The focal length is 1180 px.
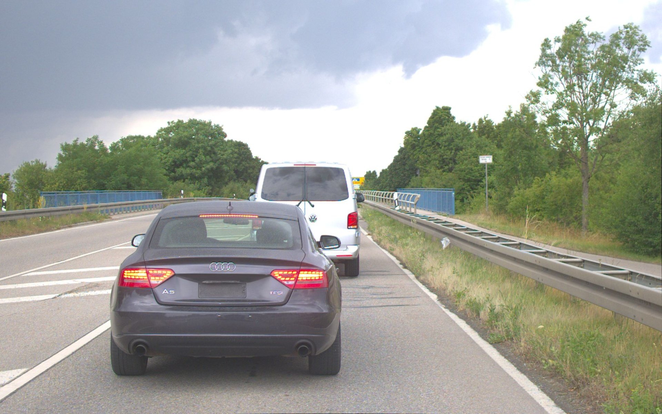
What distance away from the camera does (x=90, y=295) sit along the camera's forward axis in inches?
651

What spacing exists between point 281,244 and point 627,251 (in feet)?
61.2

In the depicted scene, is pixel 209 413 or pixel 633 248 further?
pixel 633 248

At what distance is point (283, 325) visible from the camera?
8478 millimetres

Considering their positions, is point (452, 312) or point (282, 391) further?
point (452, 312)

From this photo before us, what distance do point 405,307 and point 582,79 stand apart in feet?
70.7

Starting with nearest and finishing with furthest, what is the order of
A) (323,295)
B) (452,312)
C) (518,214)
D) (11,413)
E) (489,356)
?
(11,413), (323,295), (489,356), (452,312), (518,214)

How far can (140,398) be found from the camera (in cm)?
865

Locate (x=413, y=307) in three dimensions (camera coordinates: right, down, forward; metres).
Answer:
(1.10, 1.36, 15.36)

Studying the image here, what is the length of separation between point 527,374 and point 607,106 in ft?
83.9

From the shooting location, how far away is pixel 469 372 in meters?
9.91

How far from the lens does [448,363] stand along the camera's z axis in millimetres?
10453

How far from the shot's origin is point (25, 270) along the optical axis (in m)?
21.3

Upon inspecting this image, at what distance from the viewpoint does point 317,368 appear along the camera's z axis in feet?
30.2

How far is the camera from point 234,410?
8139 millimetres

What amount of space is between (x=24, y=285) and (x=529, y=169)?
32081 mm

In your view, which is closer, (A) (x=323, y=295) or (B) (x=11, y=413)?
(B) (x=11, y=413)

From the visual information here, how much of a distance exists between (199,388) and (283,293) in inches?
39.4

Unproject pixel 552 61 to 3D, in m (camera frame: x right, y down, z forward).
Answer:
(6.51, -4.10, 34.46)

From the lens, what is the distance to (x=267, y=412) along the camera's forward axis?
8.09m

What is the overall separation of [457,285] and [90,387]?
881 cm

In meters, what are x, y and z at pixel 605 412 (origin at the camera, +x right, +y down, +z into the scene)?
(1.83, 1.38, 7.84)

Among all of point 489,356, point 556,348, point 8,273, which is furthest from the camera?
point 8,273
